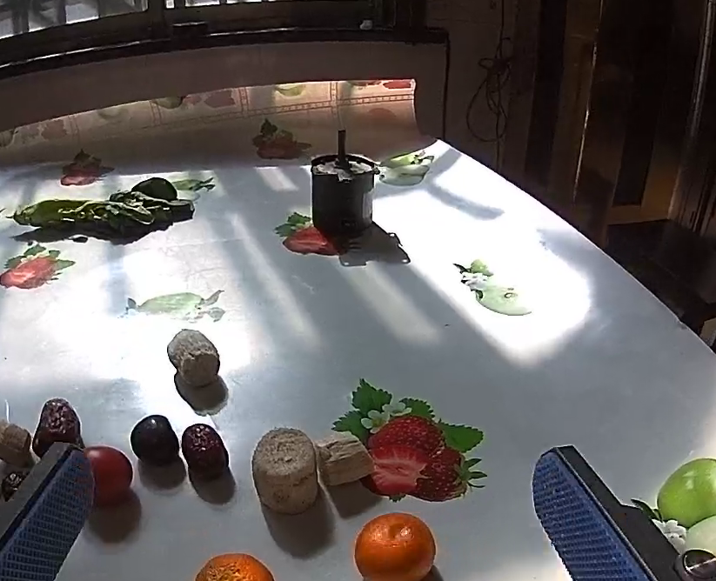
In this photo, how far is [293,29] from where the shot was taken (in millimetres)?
1266

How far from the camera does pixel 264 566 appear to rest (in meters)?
0.19

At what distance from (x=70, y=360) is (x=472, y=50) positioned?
139.1 centimetres

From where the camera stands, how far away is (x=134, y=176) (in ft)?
2.01

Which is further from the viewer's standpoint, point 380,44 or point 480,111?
point 480,111

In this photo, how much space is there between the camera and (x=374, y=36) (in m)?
1.28

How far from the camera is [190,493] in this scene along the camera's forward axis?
0.786 ft

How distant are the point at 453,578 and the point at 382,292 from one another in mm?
233

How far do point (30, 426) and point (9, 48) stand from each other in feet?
4.44

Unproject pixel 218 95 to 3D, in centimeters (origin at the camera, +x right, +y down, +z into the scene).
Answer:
(-18.2, -26.2, 66.2)

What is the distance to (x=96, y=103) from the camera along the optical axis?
3.817 ft

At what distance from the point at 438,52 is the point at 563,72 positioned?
0.35m

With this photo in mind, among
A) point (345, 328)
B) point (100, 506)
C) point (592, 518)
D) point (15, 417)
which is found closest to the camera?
point (592, 518)

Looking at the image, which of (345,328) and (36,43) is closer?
(345,328)

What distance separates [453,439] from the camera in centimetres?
27.8

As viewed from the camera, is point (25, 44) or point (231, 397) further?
point (25, 44)

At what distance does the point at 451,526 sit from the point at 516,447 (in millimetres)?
64

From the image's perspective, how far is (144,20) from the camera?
1203 millimetres

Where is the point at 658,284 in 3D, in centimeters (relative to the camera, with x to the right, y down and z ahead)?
(68.5, -1.3, 107.9)

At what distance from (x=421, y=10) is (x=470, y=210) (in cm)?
103.9

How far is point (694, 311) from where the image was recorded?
981 millimetres

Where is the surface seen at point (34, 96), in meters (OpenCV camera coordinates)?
(-0.798, -0.491, 1.093)

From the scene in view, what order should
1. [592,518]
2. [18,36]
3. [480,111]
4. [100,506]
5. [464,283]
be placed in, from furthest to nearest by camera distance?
[480,111], [18,36], [464,283], [100,506], [592,518]
